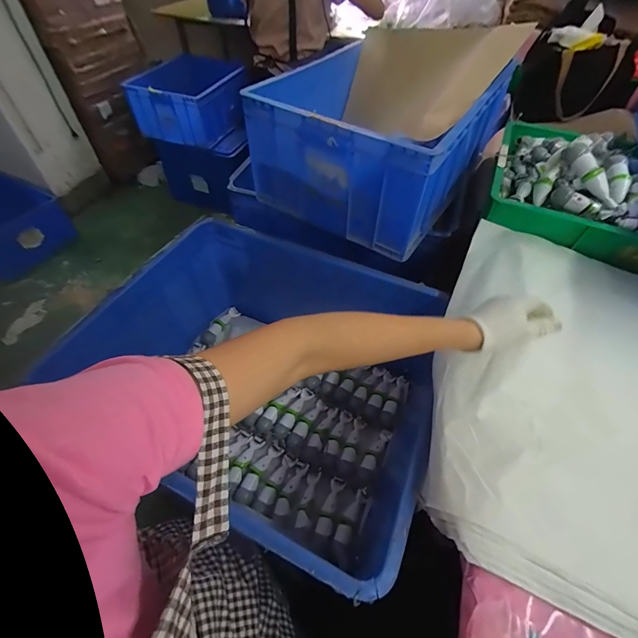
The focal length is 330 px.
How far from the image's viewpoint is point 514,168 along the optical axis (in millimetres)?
738

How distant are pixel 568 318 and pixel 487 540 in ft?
1.250

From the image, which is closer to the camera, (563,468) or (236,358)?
(236,358)

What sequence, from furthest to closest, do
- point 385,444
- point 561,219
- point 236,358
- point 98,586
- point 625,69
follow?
point 625,69, point 385,444, point 561,219, point 236,358, point 98,586

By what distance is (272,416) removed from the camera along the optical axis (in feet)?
2.532

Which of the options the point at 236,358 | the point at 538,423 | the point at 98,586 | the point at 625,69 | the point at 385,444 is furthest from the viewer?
the point at 625,69

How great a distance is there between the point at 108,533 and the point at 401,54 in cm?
109.7

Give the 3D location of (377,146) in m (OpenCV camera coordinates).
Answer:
(0.097, -0.286, 0.552)

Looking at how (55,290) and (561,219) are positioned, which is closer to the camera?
(561,219)

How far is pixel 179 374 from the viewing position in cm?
22.6

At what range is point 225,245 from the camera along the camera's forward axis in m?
0.787

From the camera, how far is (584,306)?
547 millimetres

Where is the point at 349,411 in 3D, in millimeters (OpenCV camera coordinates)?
(72, 218, 791)

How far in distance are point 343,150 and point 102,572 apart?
2.011ft

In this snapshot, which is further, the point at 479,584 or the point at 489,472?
the point at 489,472

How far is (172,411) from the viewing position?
207mm

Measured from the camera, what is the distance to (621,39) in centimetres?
86.1

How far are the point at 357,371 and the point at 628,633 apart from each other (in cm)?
61.5

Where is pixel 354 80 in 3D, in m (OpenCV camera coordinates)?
(0.098, -0.654, 0.916)

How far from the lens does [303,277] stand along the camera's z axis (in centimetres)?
74.9

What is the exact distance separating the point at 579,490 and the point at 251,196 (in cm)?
84.5

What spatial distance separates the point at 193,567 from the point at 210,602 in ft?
0.152

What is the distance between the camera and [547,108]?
93.5cm
